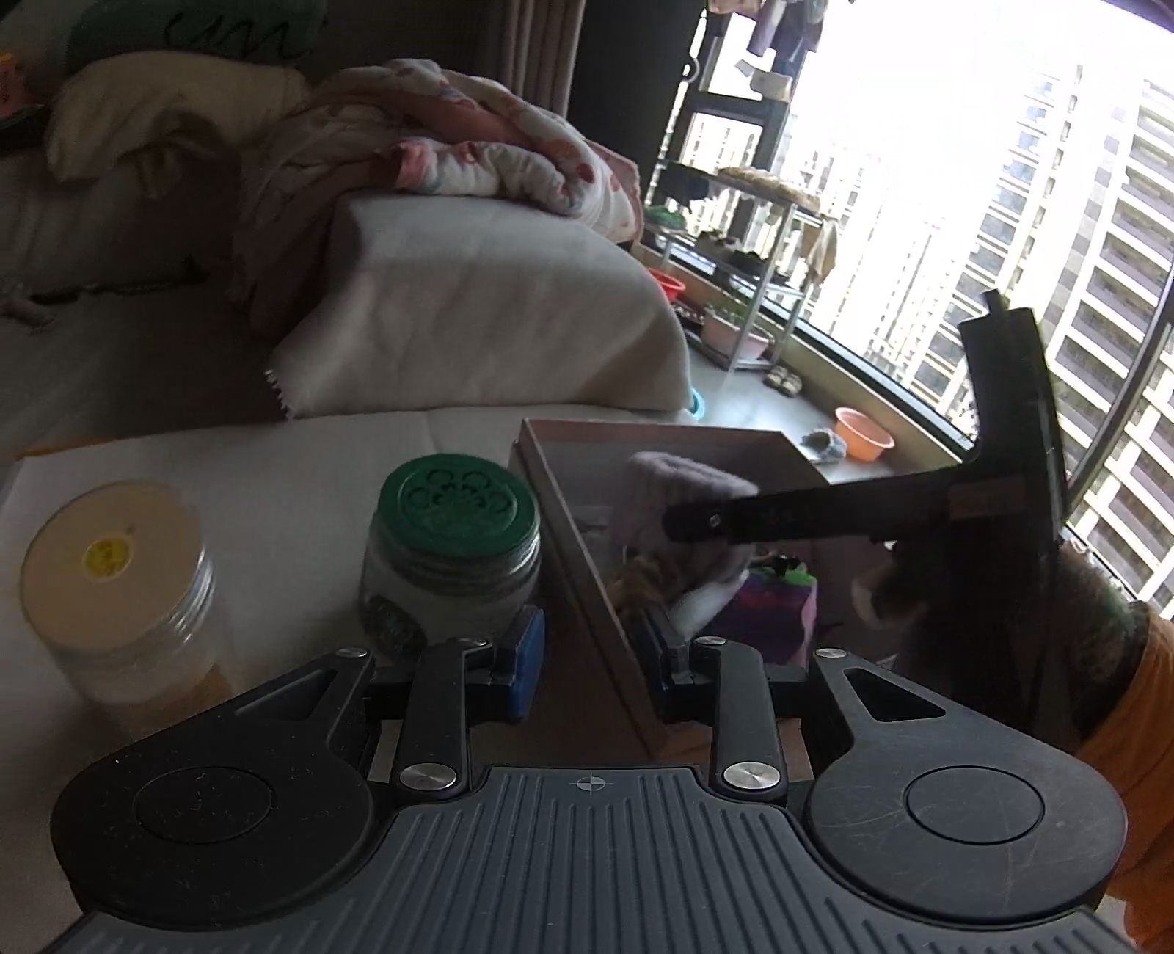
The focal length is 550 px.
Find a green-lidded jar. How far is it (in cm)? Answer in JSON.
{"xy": [450, 564], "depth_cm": 19.6}
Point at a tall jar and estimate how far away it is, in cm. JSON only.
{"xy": [128, 610], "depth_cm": 11.2}
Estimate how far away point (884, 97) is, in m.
1.710
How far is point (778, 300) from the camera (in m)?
2.217
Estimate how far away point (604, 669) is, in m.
0.208
